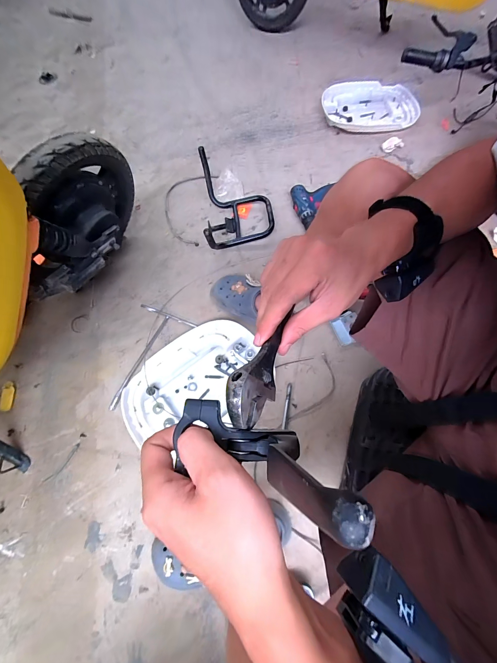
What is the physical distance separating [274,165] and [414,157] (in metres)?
0.522

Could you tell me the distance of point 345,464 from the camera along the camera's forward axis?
0.607 metres

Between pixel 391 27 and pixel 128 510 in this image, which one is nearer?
pixel 128 510

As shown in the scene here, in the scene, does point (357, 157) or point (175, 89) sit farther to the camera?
point (175, 89)

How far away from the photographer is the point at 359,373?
697 millimetres

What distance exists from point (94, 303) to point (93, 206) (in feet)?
0.919

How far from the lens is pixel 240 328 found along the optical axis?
72.3 cm

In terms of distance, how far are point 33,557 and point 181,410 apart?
15.96 inches

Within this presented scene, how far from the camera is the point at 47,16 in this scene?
1338mm

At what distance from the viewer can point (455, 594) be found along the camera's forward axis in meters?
0.240

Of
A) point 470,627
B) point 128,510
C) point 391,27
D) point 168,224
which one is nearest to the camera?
point 470,627

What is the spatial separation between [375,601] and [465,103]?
164.0 cm

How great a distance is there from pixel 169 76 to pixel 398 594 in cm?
166.4

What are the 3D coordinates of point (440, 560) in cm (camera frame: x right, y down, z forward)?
(18.8, 22.3, 27.2)

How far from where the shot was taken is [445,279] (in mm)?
337

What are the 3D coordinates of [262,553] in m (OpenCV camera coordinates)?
(0.007, 0.119, 0.150)

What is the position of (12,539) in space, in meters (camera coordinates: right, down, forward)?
(-0.495, 0.438, 0.586)

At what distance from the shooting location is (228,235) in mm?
883

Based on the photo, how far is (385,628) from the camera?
0.165 m

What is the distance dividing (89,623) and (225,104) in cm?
176.0

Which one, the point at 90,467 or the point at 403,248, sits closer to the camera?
the point at 403,248

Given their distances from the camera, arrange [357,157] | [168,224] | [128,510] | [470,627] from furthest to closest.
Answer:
[357,157] > [168,224] > [128,510] > [470,627]

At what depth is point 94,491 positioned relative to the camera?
0.620 metres
